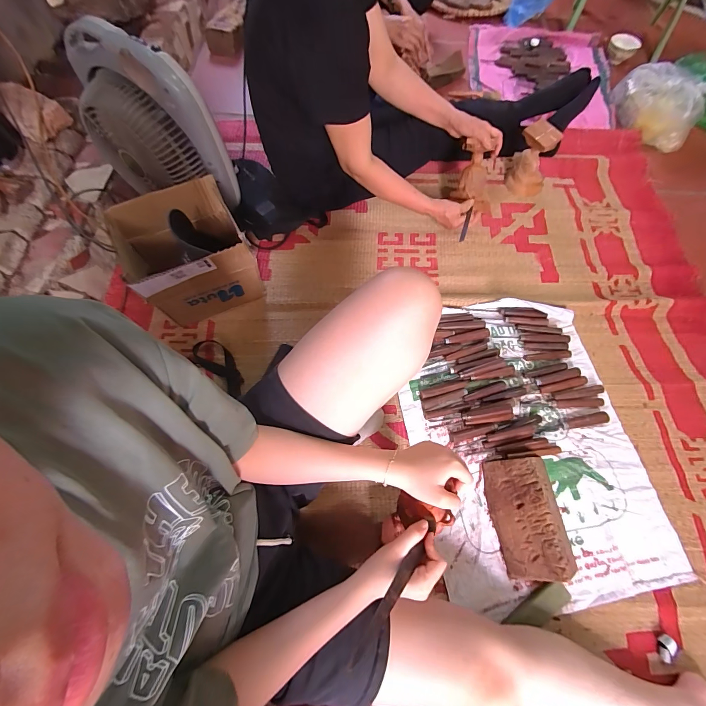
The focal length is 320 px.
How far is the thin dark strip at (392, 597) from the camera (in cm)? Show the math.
Edges: (432, 517), (350, 668)
True span ≈ 21.3 cm
Apparent span = √((432 − 350)² + (668 − 517)²) = 172 px
Distance from the camera = focal length × true span ÷ apparent span = 320 × 21.3 ÷ 172 = 39.6 cm
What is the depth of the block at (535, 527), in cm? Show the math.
Edges: (508, 459), (546, 582)
True span ≈ 24.8 cm
Apparent span = √((546 − 508)² + (582 − 459)²) = 129 px
Distance from the camera = focal length × true span ÷ apparent span = 320 × 24.8 ÷ 129 = 61.5 cm
